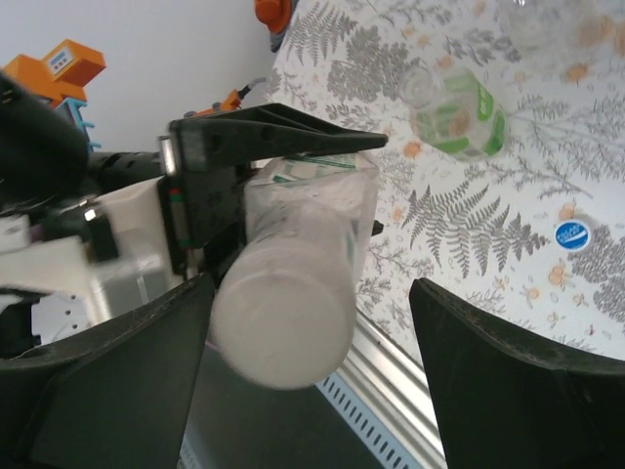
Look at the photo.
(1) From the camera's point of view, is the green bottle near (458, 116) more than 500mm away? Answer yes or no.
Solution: no
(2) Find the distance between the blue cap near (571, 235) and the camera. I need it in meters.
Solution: 0.35m
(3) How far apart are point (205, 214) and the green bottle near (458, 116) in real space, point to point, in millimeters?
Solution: 228mm
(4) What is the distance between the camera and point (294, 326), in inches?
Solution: 4in
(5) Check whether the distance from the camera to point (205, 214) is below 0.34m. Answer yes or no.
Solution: yes
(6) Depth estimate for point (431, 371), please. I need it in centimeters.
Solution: 12cm
